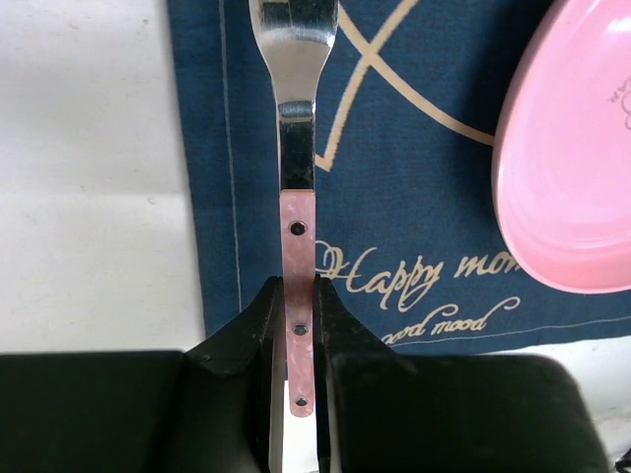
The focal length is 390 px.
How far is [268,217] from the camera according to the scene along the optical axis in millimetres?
178

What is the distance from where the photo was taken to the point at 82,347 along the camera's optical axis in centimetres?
20.0

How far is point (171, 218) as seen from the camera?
0.560 feet

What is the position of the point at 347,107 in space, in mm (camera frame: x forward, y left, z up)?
(157, -12, 55)

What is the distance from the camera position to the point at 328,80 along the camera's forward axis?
0.150m

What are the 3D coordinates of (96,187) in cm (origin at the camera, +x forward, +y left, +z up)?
(15.7, 9.1, 2.2)

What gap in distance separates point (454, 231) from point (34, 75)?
192 mm

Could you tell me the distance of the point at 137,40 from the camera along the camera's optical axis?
0.132m

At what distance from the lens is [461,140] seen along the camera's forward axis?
17.6cm

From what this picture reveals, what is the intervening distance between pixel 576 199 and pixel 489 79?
3.60 inches

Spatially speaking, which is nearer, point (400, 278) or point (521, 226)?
point (521, 226)

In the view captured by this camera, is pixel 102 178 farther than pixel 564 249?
No

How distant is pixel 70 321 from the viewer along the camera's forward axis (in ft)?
0.625

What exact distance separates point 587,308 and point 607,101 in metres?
0.154

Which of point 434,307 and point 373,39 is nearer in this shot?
point 373,39

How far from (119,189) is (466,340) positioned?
0.227 m

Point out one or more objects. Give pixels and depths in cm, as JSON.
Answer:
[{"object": "pink-handled steel fork", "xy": [295, 148], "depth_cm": 11.3}]

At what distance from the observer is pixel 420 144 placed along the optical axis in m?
0.173
